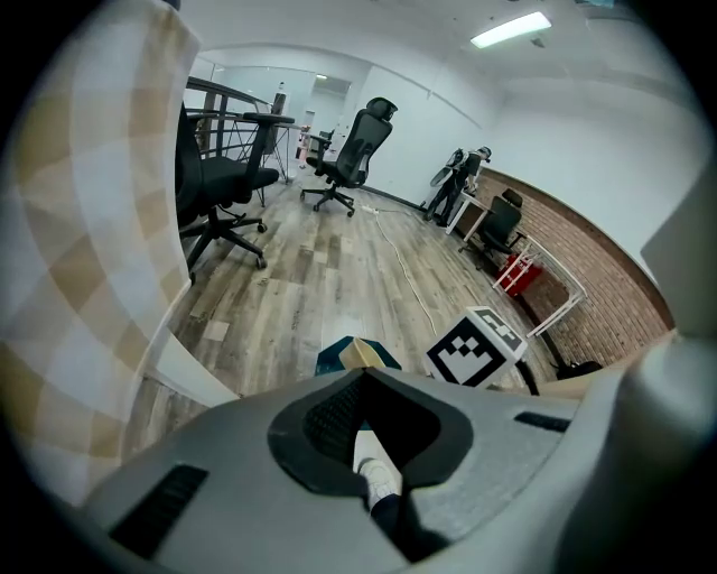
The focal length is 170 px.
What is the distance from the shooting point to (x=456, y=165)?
7.296ft

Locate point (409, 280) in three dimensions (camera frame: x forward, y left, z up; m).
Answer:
(1.253, -0.374, 0.025)

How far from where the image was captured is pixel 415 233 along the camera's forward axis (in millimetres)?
2126

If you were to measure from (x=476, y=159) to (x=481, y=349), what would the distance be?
3231mm

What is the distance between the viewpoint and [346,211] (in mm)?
1882

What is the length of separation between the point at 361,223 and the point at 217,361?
5.457ft

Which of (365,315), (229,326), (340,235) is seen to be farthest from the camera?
(340,235)

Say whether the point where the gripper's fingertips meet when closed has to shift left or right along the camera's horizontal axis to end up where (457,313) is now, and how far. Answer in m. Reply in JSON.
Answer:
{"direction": "right", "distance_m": 0.732}

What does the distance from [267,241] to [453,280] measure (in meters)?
1.625

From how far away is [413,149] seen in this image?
2.581 m

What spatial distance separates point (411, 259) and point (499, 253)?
1.927 meters

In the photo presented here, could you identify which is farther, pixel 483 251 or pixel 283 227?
pixel 483 251

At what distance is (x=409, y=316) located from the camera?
0.974 metres

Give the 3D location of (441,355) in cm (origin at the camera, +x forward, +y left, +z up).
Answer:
(13.9, -7.5, -6.6)

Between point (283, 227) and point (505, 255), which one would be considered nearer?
point (283, 227)

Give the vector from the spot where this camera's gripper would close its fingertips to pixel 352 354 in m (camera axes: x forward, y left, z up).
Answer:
(0.206, 0.023, -0.085)

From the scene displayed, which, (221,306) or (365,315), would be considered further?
(365,315)

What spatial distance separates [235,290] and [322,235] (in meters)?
0.783

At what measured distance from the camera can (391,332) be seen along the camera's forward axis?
84.5 centimetres

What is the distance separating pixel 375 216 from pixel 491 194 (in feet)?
7.521

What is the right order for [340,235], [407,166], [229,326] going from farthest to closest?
[407,166], [340,235], [229,326]

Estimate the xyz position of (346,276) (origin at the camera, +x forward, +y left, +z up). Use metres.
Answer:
(1.042, 0.083, 0.048)

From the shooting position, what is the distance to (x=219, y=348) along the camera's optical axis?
1.654 feet

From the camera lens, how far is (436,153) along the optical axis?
2.602m

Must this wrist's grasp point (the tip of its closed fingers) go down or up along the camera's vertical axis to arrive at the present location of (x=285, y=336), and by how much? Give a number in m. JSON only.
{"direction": "down", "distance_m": 0.162}

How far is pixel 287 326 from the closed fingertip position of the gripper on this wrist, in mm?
662

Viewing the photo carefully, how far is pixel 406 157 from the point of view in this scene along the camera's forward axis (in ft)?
8.818
